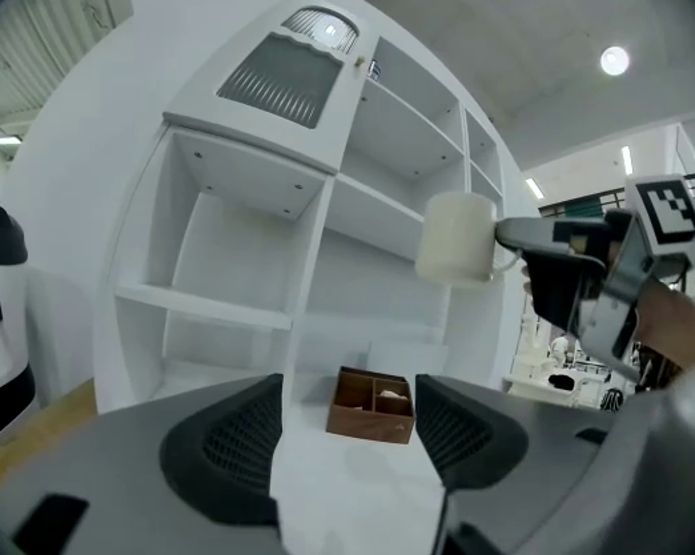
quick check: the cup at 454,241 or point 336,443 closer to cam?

the cup at 454,241

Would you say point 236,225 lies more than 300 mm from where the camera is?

yes

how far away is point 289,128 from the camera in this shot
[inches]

10.7 in

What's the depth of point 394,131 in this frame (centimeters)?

51.6 cm

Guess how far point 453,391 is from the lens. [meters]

0.066 m

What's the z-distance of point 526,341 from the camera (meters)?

1.136 m

